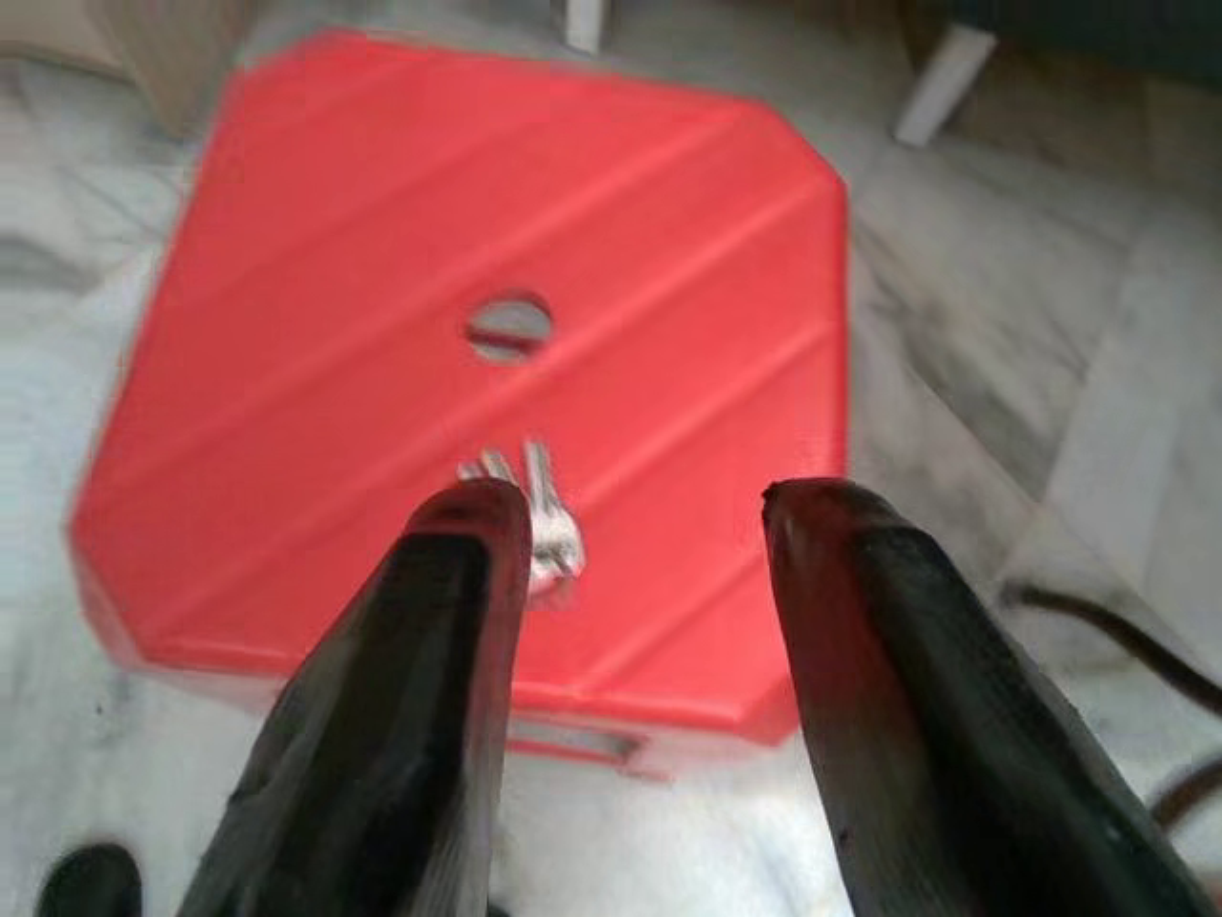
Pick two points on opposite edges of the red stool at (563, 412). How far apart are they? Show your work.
Actual span ≈ 25.7 cm
Edge pixels: (140, 335), (843, 463)
Span in the image = sqrt((843 - 140)^2 + (463 - 335)^2) = 715 px
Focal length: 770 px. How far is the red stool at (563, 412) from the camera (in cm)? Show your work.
Distance from the camera = focal length * actual span / span in the image = 770 * 25.7 / 715 = 27.7 cm
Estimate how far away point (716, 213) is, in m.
0.316
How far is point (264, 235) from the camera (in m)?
0.293
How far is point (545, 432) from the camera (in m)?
0.272
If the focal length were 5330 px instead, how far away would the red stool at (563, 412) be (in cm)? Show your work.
Distance from the camera = focal length * actual span / span in the image = 5330 * 25.7 / 715 = 191.6 cm
